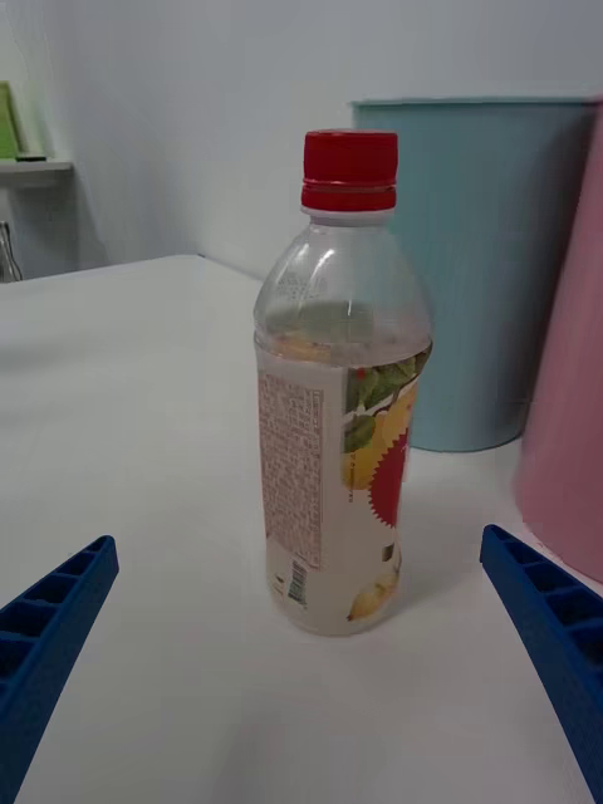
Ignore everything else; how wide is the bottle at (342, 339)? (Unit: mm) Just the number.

58

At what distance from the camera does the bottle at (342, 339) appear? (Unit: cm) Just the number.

16.0

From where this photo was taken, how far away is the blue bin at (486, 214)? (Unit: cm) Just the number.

27.2

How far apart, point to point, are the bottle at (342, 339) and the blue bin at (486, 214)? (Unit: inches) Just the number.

6.6

